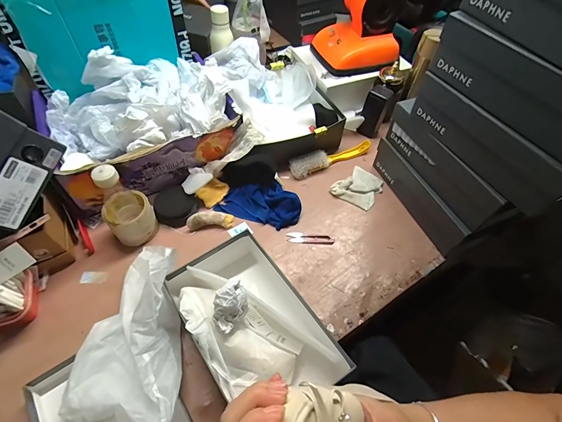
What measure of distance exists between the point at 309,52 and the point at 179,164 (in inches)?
20.92

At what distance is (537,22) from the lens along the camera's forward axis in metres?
0.408

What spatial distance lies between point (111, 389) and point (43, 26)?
70.7cm

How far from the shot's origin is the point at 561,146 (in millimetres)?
487

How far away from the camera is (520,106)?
0.455 meters

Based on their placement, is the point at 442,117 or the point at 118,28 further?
the point at 118,28

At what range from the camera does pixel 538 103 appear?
0.423m

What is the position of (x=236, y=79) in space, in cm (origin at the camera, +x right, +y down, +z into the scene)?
(-10.1, -30.0, 71.1)

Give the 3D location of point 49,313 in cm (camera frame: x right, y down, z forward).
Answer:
(-42.3, 18.6, 56.9)

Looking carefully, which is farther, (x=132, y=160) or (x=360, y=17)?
(x=360, y=17)

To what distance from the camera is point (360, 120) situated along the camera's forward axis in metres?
0.849

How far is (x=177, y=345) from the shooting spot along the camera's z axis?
52.7 cm

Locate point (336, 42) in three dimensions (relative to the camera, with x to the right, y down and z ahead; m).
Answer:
(0.151, -0.459, 0.849)

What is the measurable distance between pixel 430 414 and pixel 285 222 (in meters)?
0.454

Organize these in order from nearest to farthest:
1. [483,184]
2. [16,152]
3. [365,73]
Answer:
[16,152], [483,184], [365,73]

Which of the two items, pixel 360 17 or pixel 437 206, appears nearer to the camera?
pixel 437 206

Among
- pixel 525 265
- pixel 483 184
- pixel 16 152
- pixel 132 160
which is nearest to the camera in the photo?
pixel 16 152

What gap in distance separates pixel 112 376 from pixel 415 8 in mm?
1229

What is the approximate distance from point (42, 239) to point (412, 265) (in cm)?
71.8

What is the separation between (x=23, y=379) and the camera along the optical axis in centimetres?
51.5

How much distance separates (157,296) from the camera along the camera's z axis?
0.482 m

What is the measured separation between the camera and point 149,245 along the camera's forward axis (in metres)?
0.662

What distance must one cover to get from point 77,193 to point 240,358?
1.502 feet
